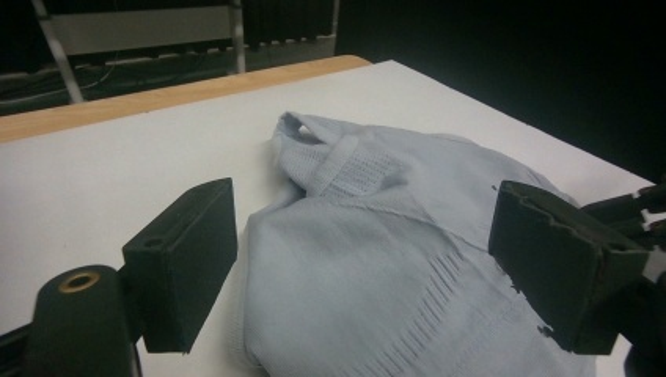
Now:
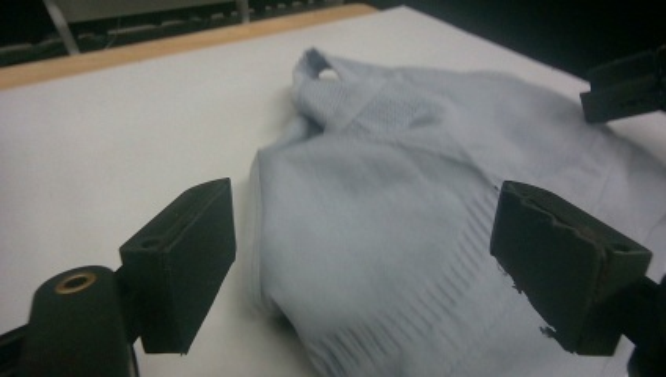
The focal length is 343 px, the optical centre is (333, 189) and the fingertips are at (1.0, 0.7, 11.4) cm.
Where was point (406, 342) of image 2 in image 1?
out of view
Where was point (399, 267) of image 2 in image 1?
[369, 322]
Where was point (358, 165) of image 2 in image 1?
[333, 228]
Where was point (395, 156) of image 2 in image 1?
[365, 218]
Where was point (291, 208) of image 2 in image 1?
[273, 268]
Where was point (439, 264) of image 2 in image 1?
[404, 318]
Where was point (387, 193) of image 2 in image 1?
[359, 254]
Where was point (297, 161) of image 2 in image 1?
[279, 225]
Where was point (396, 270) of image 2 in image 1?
[366, 325]
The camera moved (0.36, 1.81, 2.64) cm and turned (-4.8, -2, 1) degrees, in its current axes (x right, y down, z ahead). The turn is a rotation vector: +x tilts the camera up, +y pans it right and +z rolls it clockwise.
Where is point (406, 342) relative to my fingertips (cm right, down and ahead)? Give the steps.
In image 1: out of view, so can't triangulate
Depth ~ 14.7 cm
Right of the camera = (x - centre x) * depth / focal length = (406 - 333) * 14.7 / 343 = 3.1 cm
Down from the camera = (y - centre y) * depth / focal length = (342 - 189) * 14.7 / 343 = 6.6 cm
From the fingertips = (right, down, depth) - fingertips = (3.1, 6.6, 14.7) - (1.0, 0.7, 11.4) = (2.1, 5.9, 3.3) cm
Between the fingers? no
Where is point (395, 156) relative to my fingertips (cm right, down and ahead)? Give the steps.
In image 1: (365, 218)
Lens distortion: small
Corrected for the turn = (365, 218) rotated by (4.8, 2, -1) degrees = (377, 189)
Parallax in y = 189 - 156 = 33 px
Pixels from centre = 189 - 189 = 0 px
Depth = (focal length * move down - pixels from centre * move ahead) / parallax = (343 * 1.81 - 0 * 2.64) / 33 = (620.83 - 0) / 33 = 620.83 / 33 = 18.8 cm
Right of the camera = (x - centre x) * depth / focal length = (395 - 333) * 18.8 / 343 = 3.4 cm
Down from the camera = (y - centre y) * depth / focal length = (156 - 189) * 18.8 / 343 = -1.8 cm
From the fingertips = (right, down, depth) - fingertips = (3.4, -1.8, 18.8) - (1.0, 0.7, 11.4) = (2.4, -2.5, 7.4) cm
Between the fingers? no
